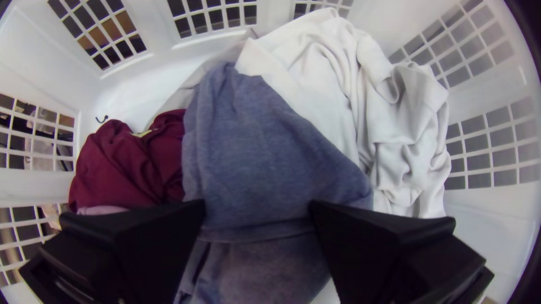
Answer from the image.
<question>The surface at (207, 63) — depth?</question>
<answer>220 millimeters.</answer>
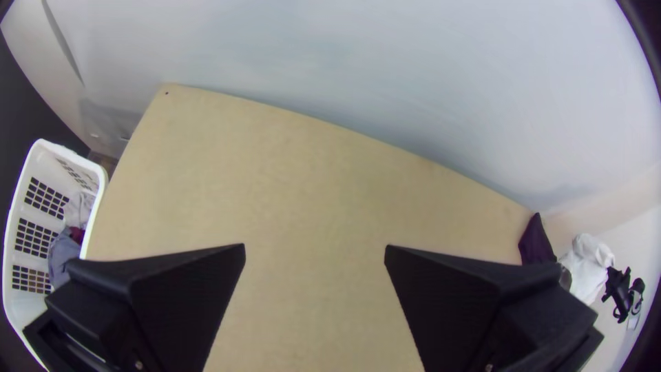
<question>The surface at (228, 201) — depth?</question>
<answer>361 millimeters.</answer>
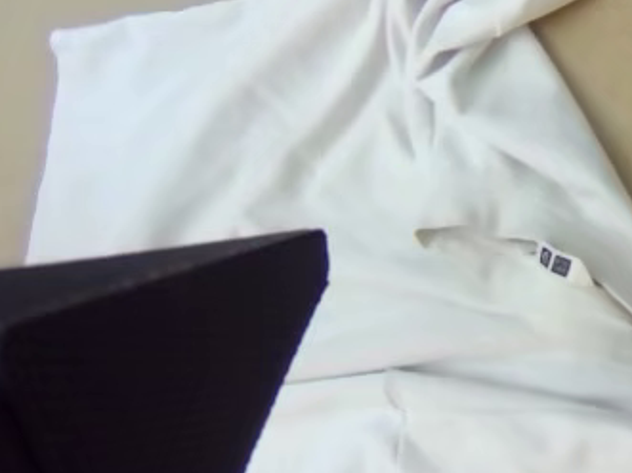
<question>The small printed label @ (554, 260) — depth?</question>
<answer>296 millimeters.</answer>
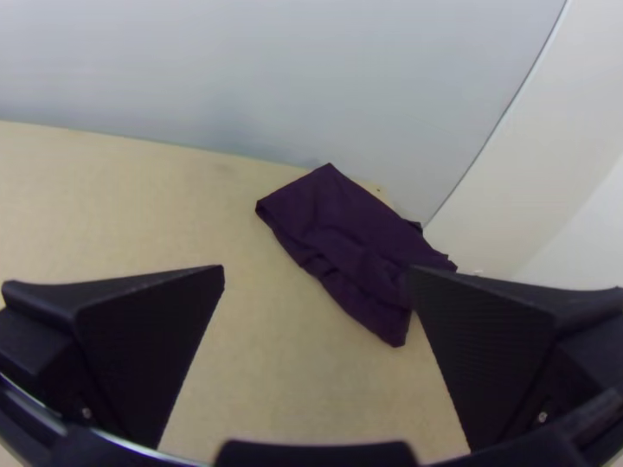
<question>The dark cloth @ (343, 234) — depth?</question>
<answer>403 millimeters.</answer>
